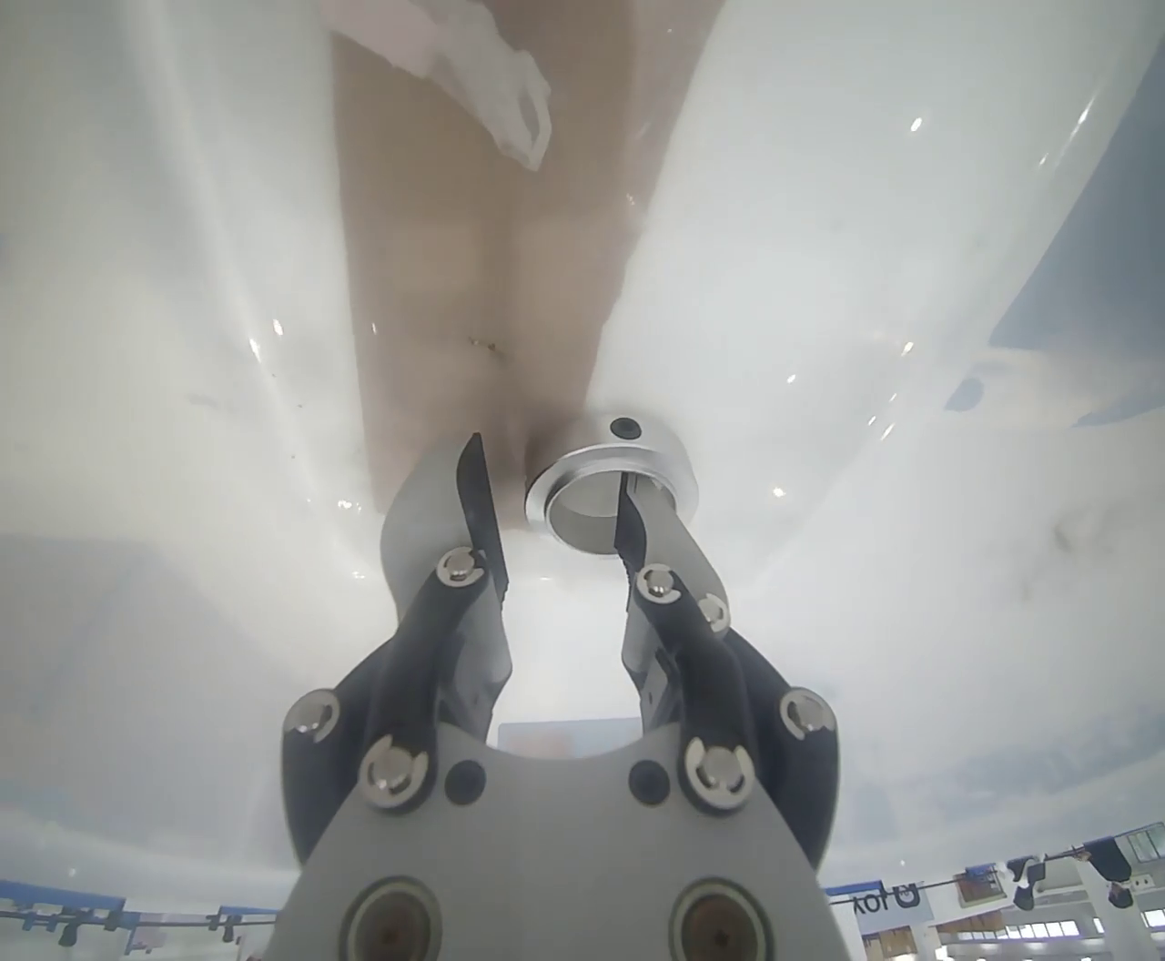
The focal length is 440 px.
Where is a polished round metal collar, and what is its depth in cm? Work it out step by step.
Location: (576, 465)
Edge pixels: (527, 515), (682, 447)
Size in the image = sqrt((682 - 527)^2 + (515 - 447)^2) = 169 px
Real size: about 4.8 cm
Depth = focal length * real size / size in the image = 440 * 4.8 / 169 = 12.5 cm
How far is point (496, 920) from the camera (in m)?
0.046
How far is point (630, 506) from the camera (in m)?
0.112
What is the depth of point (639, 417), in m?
0.121
